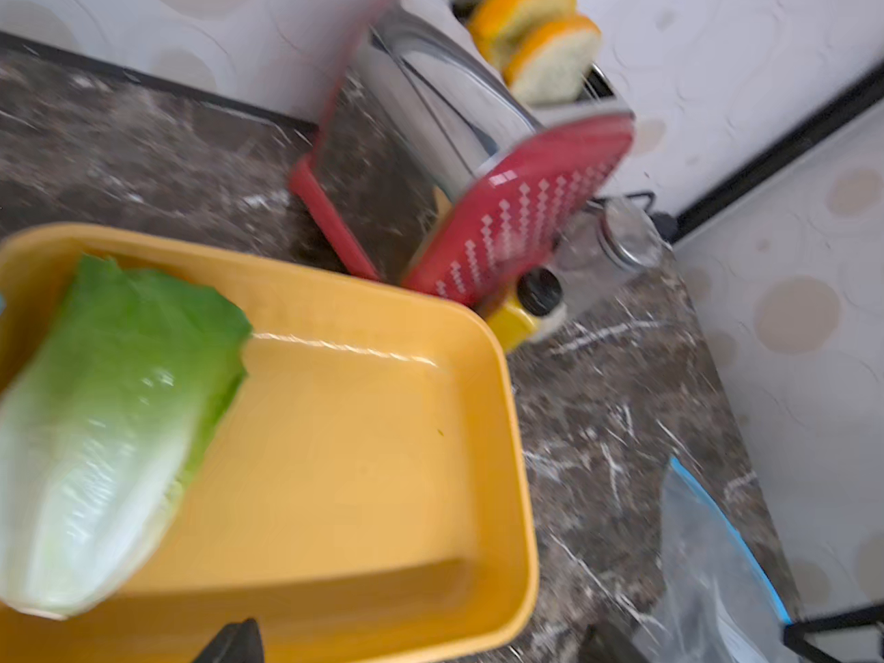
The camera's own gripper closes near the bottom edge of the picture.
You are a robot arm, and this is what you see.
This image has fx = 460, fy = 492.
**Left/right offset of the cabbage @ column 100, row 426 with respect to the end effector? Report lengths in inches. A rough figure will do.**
6 left

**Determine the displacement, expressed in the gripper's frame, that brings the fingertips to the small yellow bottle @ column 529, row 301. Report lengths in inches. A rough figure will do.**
4 right, 1 down and 13 forward

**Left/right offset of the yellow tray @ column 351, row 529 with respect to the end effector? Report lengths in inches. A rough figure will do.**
2 left

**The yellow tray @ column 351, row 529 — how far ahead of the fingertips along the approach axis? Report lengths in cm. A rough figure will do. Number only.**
21

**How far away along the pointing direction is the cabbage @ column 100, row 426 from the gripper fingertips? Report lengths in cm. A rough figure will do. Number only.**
13

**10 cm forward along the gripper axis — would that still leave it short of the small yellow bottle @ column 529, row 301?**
yes

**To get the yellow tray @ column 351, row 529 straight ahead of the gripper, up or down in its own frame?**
down

